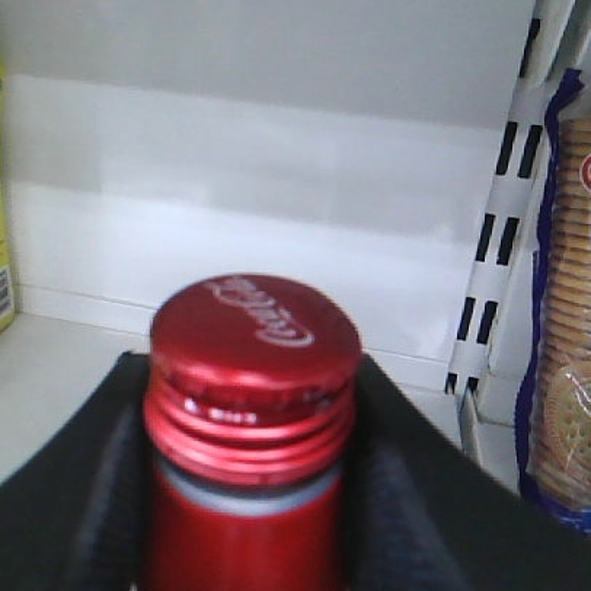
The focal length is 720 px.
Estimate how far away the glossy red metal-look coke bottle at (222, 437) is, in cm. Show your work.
Physical span ≈ 2.6 cm
Opposite edges: (151, 435), (345, 441)
Apparent span = √((345 - 151)² + (441 - 435)²) = 194 px
Depth = focal length · physical span / apparent span = 720 · 2.6 / 194 = 9.6 cm
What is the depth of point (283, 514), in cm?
9.4
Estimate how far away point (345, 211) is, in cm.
39.1
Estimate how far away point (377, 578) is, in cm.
8.9
